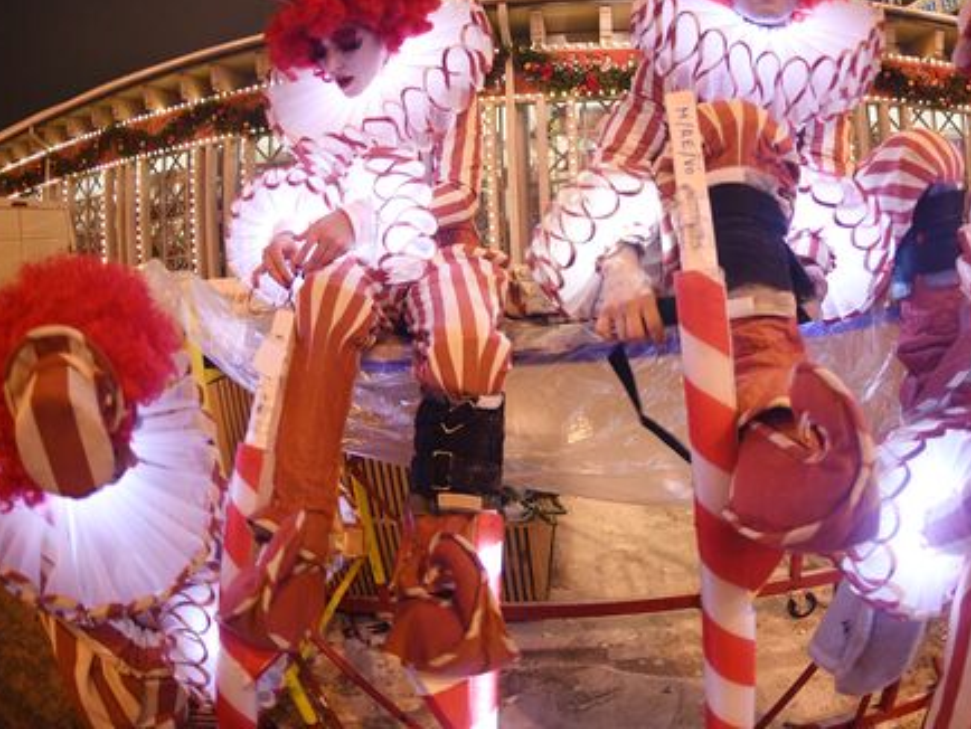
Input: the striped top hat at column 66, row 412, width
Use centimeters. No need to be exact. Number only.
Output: 16
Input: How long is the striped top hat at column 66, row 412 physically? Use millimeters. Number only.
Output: 262
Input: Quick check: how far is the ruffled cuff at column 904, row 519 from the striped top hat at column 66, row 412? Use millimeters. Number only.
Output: 1223
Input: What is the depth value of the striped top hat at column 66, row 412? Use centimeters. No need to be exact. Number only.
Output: 138
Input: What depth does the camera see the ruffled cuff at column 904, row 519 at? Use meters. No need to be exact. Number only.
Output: 1.29
